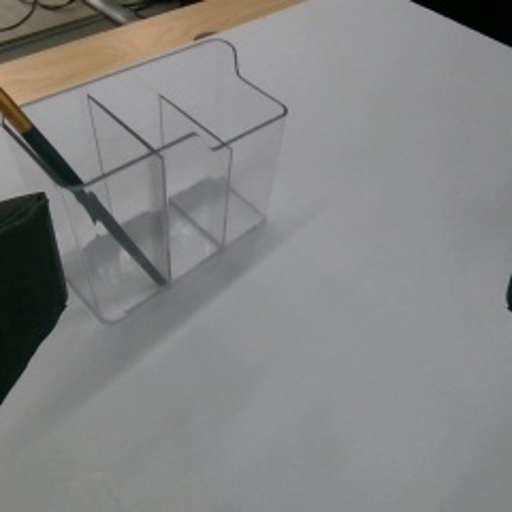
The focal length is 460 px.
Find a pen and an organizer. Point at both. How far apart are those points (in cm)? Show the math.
Pen: at (39, 141), depth ≈ 20.0 cm
Organizer: at (182, 150), depth ≈ 19.9 cm
Gap in the image plane ≈ 6.3 cm
Depth gap = 20.0 - 19.9 = 0.1 cm
Straight-line distance = √(gap in the image plane² + depth gap²) = √(6.3² + 0.1²) = 6.3 cm
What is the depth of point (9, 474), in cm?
19.9
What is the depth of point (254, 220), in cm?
29.8
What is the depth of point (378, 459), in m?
0.222
